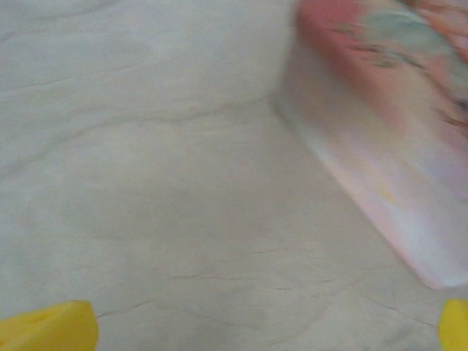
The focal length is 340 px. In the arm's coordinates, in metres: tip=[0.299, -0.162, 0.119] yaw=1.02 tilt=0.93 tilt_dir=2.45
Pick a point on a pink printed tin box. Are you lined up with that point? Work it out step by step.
Pink printed tin box: pixel (412, 89)
Going straight down, the gripper lands at: (231, 339)
Error right in the picture ~ 0.073 m
Error up in the picture ~ 0.103 m
Picture right, in the arm's axes = (cos(yaw), sin(yaw)) = (cos(1.02), sin(1.02)) = (0.523, 0.852)
Picture up, in the arm's axes = (-sin(yaw), cos(yaw)) = (-0.852, 0.523)
Move = error right * picture right + error up * picture up = 0.073 * (0.523, 0.852) + 0.103 * (-0.852, 0.523) = (-0.050, 0.116) m
Target = tip + move = (0.299, -0.162) + (-0.050, 0.116) = (0.249, -0.046) m
Distance to move = sqrt((-0.050)**2 + 0.116**2) = 0.126 m
Lined up (within 0.02 m)? 0.126 >= 0.02, so no
